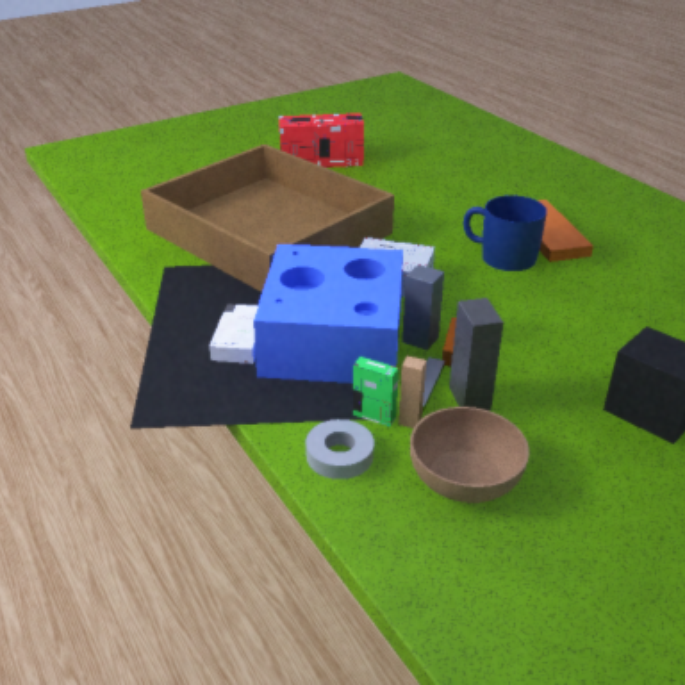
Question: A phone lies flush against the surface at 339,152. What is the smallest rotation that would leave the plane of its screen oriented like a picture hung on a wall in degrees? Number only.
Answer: 0

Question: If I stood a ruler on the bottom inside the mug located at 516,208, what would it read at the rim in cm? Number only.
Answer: 7.4

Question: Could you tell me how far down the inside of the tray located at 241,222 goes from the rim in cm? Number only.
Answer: 5.7

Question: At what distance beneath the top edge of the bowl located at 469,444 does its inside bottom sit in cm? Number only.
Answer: 4.0

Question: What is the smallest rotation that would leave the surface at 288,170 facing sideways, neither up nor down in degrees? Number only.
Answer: 0

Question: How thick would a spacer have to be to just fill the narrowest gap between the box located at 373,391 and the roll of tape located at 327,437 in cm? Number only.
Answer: 2.8

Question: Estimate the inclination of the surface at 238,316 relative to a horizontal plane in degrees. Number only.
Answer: 0

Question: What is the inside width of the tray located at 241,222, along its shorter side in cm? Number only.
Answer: 23.5

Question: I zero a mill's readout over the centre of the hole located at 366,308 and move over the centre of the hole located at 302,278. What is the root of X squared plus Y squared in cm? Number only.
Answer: 10.1

